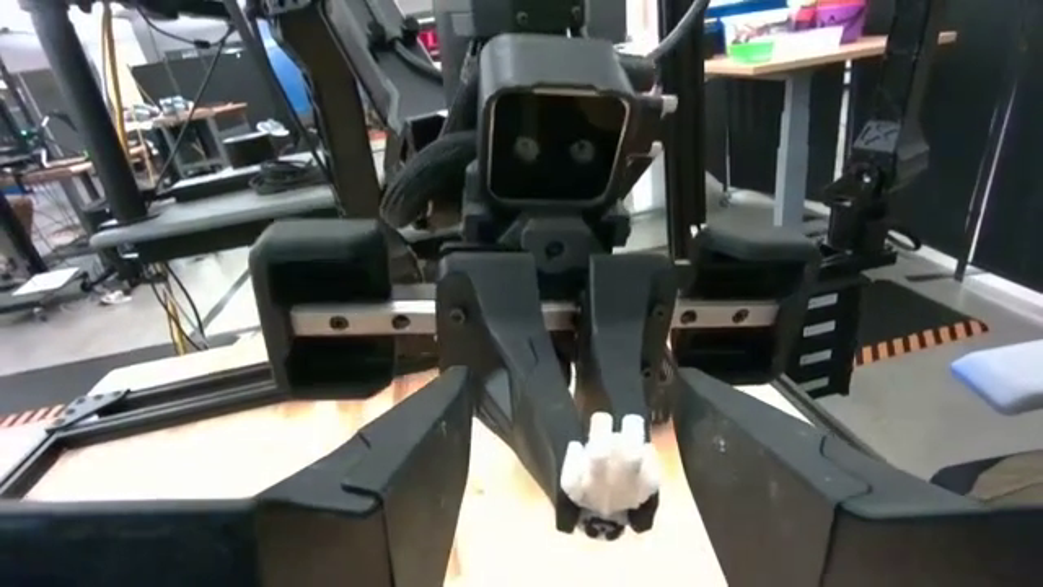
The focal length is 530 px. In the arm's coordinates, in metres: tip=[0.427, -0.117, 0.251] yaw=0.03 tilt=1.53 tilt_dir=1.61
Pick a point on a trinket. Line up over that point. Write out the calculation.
Trinket: pixel (608, 473)
Going straight down, the gripper lands at: (580, 441)
Error right in the image ≈ 0.005 m
Error up in the image ≈ -0.007 m
Image right, in the arm's axes = (cos(yaw), sin(yaw)) = (cos(0.03), sin(0.03)) = (1.000, 0.030)
Image up, in the arm's axes = (-sin(yaw), cos(yaw)) = (-0.030, 1.000)
Move = error right * image right + error up * image up = 0.005 * (1.000, 0.030) + (-0.007) * (-0.030, 1.000) = (0.005, -0.007) m
New position = tip + move = (0.427, -0.117) + (0.005, -0.007) = (0.432, -0.124) m
Length of the move = sqrt(0.005^2 + (-0.007)^2) = 0.009 m
Lined up before moving (within 0.02 m)? 0.009 < 0.02, so yes
